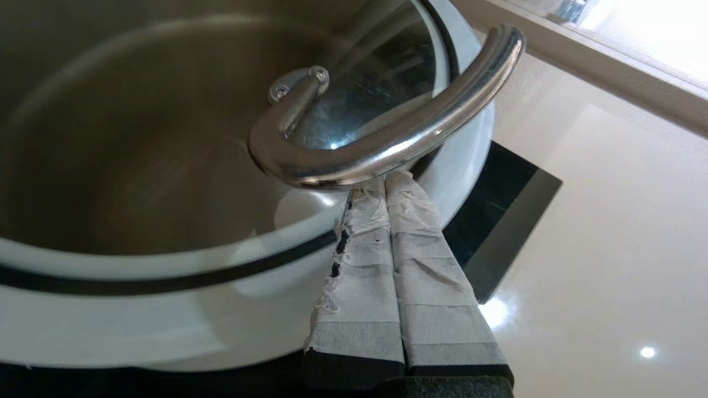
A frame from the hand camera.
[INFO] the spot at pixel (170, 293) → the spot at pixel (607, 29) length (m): 0.522
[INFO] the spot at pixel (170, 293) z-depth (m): 0.131
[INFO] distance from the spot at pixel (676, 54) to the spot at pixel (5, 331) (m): 0.577
